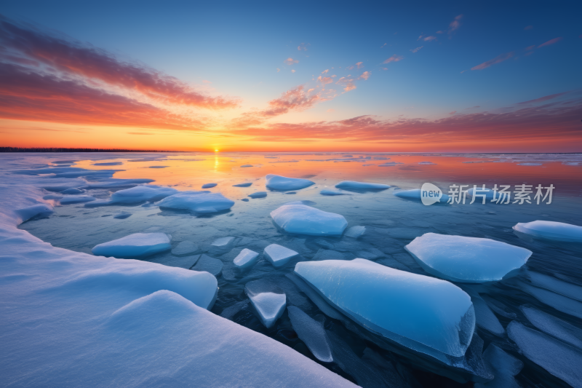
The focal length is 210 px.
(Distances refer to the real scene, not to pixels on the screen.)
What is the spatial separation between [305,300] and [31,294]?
242 centimetres

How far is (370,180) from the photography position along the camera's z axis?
1162 cm

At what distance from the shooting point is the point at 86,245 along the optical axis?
344 cm

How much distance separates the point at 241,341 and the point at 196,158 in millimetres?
39168

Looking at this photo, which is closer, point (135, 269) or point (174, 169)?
point (135, 269)

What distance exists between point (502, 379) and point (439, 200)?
6296 mm

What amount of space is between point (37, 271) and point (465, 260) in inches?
196

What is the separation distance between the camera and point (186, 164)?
22.8 m

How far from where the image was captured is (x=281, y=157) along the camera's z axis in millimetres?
40000

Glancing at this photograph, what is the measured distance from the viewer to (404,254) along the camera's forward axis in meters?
3.43

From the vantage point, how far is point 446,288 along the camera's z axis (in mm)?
2053

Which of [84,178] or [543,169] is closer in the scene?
[84,178]

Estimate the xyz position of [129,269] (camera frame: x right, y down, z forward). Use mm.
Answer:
(-1734, 814, 2219)

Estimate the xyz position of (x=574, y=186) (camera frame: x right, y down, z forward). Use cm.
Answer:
(1176, -30, 855)

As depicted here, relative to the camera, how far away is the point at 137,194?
690 cm

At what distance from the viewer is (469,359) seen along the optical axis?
1.68m

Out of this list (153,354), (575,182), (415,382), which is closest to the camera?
(153,354)

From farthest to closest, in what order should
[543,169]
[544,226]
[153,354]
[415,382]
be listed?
1. [543,169]
2. [544,226]
3. [415,382]
4. [153,354]

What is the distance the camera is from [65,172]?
39.3 feet

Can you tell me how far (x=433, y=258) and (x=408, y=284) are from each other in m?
1.25

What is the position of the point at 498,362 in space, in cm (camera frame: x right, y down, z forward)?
(169, 137, 168)

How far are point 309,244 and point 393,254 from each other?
143cm

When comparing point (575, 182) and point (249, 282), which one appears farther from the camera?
point (575, 182)
